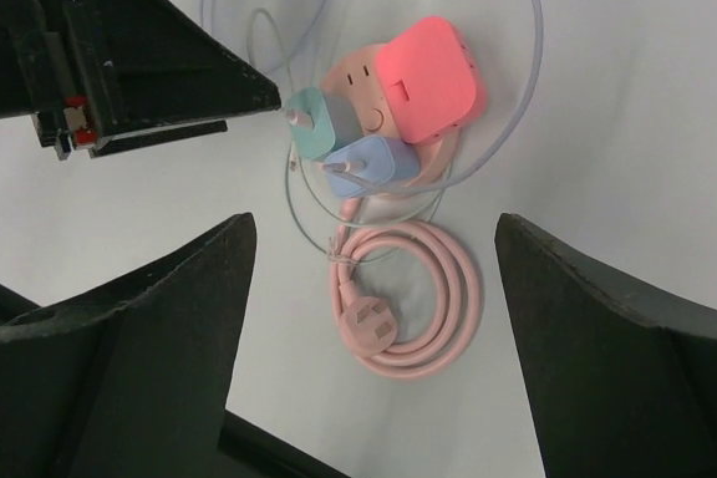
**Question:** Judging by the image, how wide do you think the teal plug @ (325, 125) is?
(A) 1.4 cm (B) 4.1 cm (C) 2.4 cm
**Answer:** B

